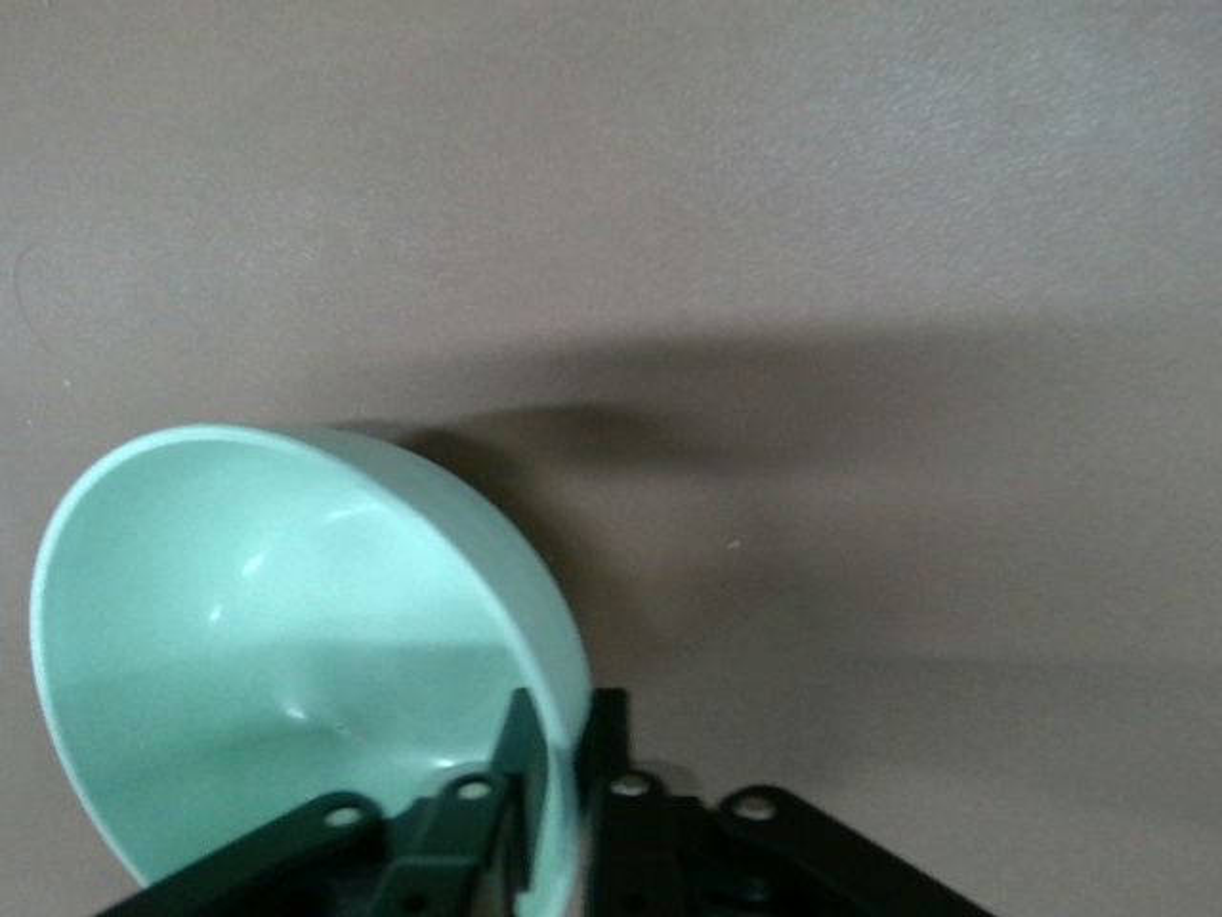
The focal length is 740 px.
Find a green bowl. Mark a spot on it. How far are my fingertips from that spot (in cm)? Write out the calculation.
Where the fingertips would meet: at (567, 730), depth ≈ 16.4 cm
Green bowl: at (281, 619), depth ≈ 18.9 cm
Forward = object depth - fingertip depth = 18.9 - 16.4 = 2.5 cm
Right of the fingertips ≈ -7.5 cm
Down from the fingertips ≈ -1.9 cm
Total distance = sqrt(forward^2 + right^2 + down^2) = sqrt(2.5^2 + (-7.5)^2 + (-1.9)^2) = 8.1 cm
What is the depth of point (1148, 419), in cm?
13.3
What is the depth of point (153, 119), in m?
0.185
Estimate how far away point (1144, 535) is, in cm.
13.8
